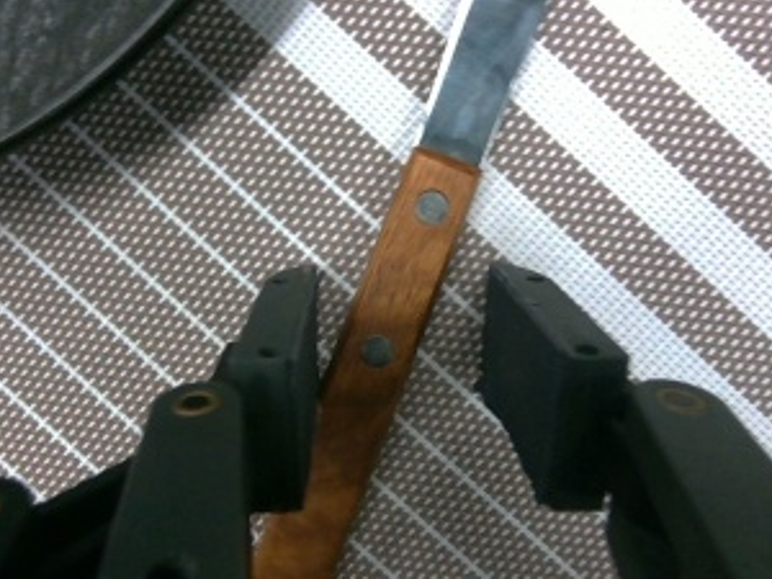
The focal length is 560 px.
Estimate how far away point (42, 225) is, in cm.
11.3
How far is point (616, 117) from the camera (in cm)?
10.5
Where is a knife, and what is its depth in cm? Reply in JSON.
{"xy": [348, 407], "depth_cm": 9.2}
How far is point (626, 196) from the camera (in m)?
0.106
